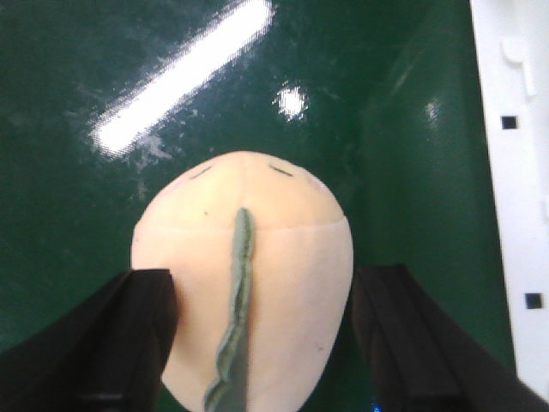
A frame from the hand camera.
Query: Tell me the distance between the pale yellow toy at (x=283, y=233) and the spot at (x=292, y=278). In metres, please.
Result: 0.013 metres
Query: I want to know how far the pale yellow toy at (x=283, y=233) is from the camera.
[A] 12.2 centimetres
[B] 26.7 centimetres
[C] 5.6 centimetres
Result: A
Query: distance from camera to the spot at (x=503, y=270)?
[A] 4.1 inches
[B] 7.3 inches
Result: B
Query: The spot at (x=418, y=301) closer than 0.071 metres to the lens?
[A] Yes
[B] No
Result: B
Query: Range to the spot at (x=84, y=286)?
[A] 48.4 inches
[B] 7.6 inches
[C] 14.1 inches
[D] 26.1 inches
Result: B
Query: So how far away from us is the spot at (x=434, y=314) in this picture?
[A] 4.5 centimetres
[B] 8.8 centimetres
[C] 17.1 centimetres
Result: B
